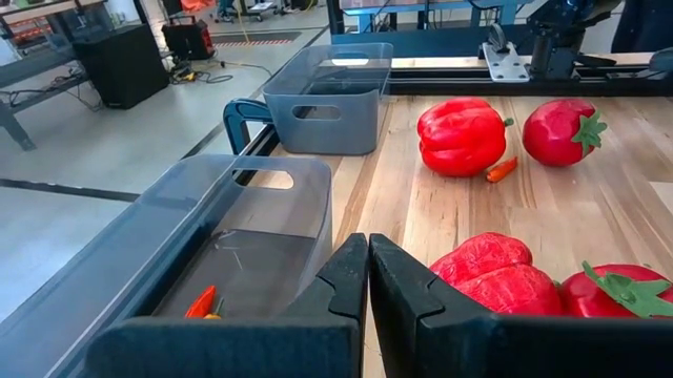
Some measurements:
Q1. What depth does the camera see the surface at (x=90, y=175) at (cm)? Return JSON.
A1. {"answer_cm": 216.8}

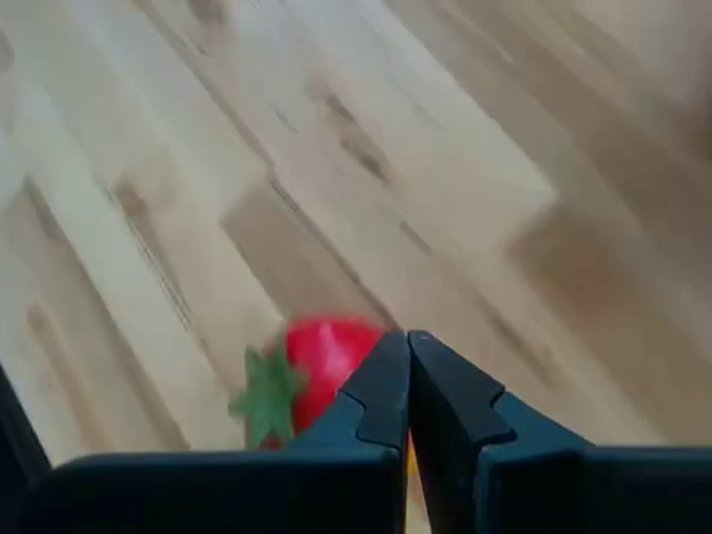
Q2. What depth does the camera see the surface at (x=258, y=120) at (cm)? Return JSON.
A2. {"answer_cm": 25.0}

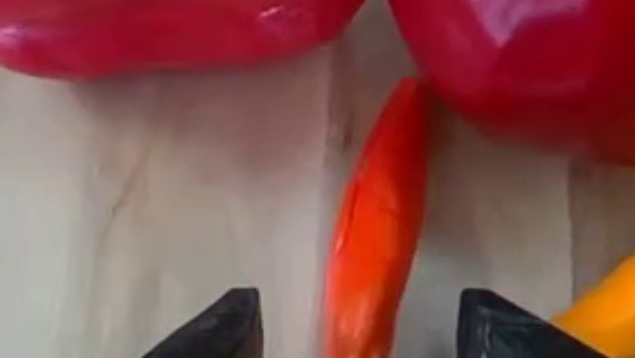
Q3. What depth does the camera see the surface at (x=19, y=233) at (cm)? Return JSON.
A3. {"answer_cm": 12.6}

